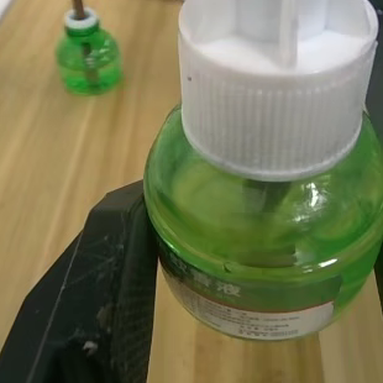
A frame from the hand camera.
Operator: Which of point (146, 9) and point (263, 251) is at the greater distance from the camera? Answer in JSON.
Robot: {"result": "point (146, 9)"}
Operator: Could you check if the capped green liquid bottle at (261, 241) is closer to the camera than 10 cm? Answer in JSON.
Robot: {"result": true}
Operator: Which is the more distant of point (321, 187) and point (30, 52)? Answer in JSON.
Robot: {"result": "point (30, 52)"}
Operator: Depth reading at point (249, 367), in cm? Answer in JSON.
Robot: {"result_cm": 22}
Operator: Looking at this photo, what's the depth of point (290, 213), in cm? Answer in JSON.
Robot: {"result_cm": 7}
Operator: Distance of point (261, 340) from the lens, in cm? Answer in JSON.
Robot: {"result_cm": 8}
